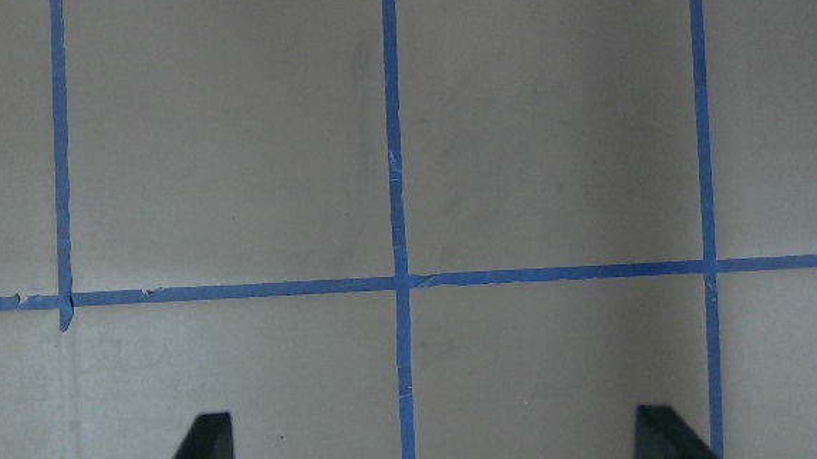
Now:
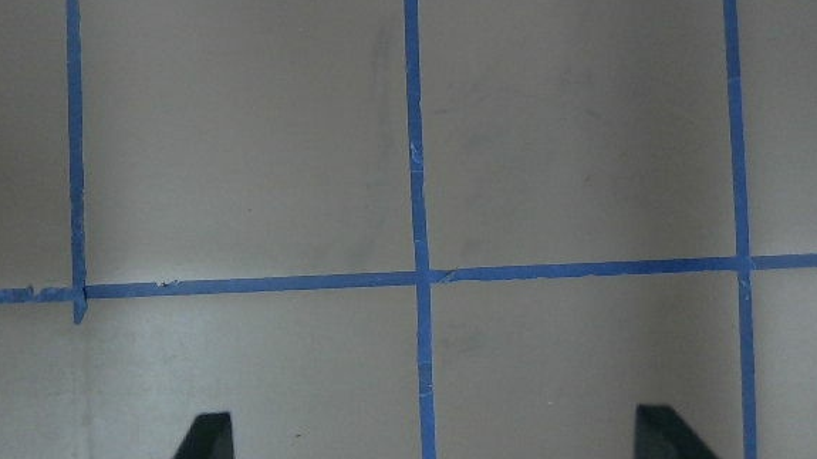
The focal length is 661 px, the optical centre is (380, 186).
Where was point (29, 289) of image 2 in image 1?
[15, 297]
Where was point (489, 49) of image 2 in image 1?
[465, 60]
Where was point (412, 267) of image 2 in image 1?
[391, 273]
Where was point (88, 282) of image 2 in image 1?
[74, 289]
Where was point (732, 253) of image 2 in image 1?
[699, 257]
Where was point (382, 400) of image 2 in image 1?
[363, 402]
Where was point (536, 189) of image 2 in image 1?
[511, 196]
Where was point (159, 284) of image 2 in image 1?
[145, 291]
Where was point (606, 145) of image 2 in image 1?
[578, 154]
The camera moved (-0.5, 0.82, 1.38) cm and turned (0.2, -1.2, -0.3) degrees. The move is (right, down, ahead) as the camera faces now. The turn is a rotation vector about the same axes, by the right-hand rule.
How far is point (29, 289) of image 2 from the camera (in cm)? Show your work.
In image 1: (15, 297)
Lens distortion: small
Without the rotation = (15, 297) rotated by (-0.2, 1.2, 0.3) degrees = (32, 296)
Disparity in y = 296 - 289 = 7 px, too small to triangulate
Depth: about 47.3 cm
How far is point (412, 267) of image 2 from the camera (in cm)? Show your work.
In image 1: (391, 273)
Lens distortion: small
Without the rotation = (391, 273) rotated by (-0.2, 1.2, 0.3) degrees = (404, 275)
Disparity in x = 404 - 412 = -8 px, too small to triangulate
Depth: about 48.2 cm
